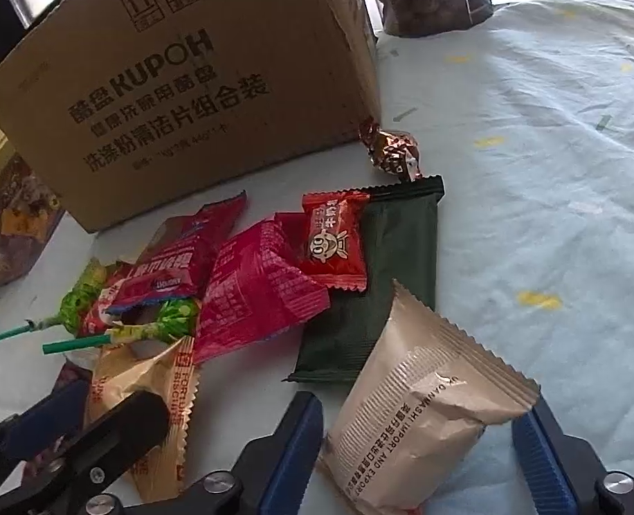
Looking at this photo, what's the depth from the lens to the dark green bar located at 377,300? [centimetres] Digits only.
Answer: 14.6
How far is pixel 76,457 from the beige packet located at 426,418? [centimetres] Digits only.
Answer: 10.1
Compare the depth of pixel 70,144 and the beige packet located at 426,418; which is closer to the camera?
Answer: beige packet located at 426,418
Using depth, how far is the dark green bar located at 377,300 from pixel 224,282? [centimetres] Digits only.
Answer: 5.6
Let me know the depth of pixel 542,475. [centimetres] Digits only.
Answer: 7.4
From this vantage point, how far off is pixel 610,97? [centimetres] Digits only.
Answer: 17.9
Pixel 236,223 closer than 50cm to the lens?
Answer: yes
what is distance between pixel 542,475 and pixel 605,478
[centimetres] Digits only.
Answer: 1.8
